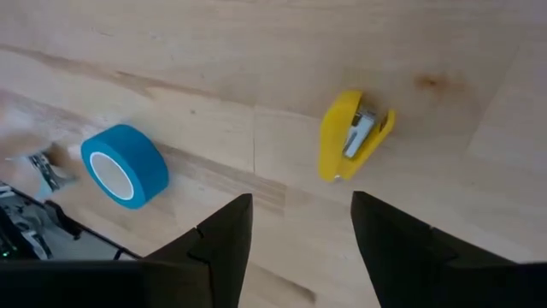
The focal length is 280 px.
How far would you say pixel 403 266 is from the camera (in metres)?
0.070

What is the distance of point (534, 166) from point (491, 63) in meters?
0.044

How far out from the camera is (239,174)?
0.179 m

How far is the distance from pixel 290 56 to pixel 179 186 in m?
0.144

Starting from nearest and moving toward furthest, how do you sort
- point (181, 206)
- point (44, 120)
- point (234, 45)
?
point (234, 45)
point (181, 206)
point (44, 120)

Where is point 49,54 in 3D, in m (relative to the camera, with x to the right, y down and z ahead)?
(-0.169, -0.075, 0.203)

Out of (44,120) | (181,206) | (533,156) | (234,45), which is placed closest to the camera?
(533,156)

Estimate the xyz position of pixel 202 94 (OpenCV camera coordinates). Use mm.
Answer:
(-42, -35, 158)

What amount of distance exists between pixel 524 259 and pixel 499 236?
0.016m

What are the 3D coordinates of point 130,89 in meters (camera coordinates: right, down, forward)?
(-0.097, -0.044, 0.184)

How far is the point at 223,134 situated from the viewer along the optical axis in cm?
16.7

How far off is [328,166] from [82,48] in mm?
182

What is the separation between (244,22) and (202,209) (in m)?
0.147

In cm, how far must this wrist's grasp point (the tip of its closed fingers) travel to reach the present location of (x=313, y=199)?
5.5

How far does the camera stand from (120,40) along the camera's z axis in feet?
0.539

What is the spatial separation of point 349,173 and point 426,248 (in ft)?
0.208

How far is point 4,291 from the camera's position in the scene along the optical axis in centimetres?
3.5

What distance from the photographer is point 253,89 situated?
0.463ft

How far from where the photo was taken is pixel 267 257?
0.217 metres

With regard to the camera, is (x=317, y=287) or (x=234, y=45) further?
(x=317, y=287)

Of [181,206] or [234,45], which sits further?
[181,206]

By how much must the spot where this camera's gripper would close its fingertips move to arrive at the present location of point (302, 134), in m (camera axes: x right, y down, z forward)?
(0.004, -0.029, 0.033)

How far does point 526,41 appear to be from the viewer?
0.086 m

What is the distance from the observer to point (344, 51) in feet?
0.369

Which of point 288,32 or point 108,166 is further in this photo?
point 108,166

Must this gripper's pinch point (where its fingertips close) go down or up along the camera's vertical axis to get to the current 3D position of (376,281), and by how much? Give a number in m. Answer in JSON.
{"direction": "down", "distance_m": 0.020}

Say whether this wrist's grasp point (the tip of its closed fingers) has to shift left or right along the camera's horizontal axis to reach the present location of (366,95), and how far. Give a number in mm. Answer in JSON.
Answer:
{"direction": "right", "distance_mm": 28}
